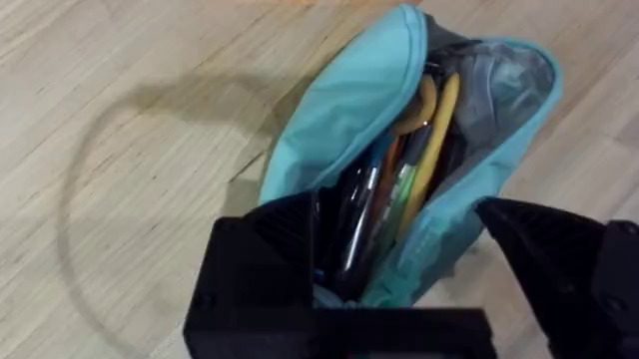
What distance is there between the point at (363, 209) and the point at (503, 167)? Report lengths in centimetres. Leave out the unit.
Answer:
8.1
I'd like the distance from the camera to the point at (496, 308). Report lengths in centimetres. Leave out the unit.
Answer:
27.6
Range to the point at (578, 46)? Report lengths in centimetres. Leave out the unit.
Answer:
27.7
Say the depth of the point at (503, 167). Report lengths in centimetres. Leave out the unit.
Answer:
20.1
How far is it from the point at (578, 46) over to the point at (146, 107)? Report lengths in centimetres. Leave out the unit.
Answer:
31.5
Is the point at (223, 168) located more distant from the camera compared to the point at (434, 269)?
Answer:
Yes
